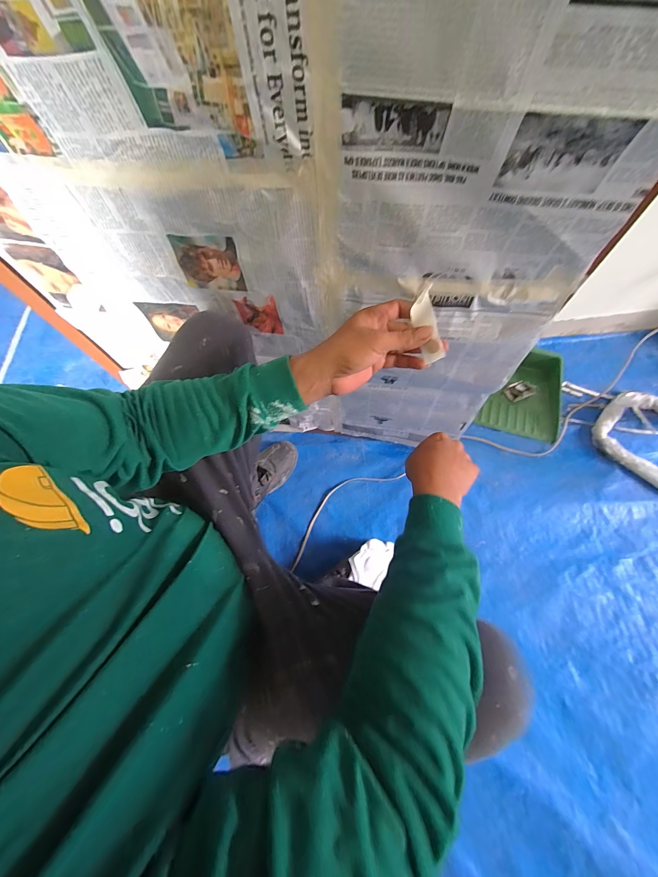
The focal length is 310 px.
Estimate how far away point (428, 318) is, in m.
0.327
